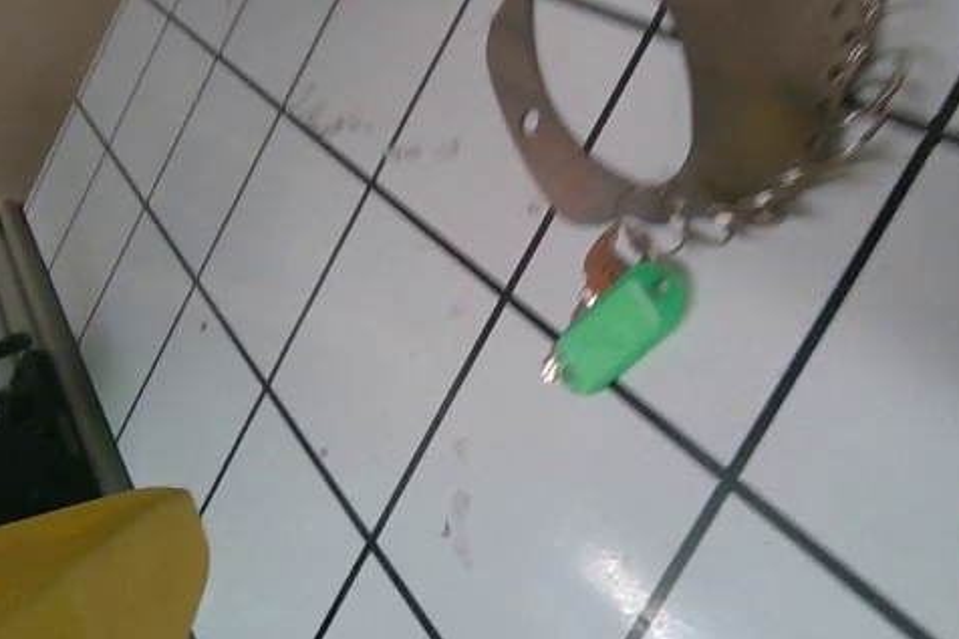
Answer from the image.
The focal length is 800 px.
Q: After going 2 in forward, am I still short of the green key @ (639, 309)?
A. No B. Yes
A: B.
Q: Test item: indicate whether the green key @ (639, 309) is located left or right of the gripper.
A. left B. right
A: B.
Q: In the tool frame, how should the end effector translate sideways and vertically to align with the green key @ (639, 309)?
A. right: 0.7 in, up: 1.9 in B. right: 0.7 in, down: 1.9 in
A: B.
